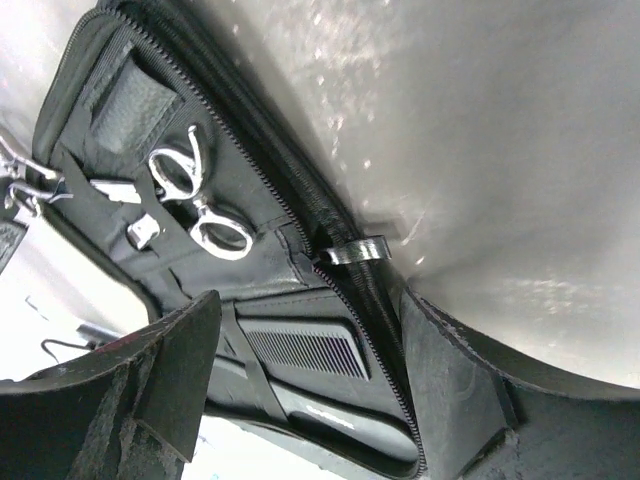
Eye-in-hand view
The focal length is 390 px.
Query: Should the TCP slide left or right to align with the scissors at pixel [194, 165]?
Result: Left, judging by the image.
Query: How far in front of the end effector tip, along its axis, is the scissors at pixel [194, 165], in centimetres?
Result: Approx. 3.5 centimetres.
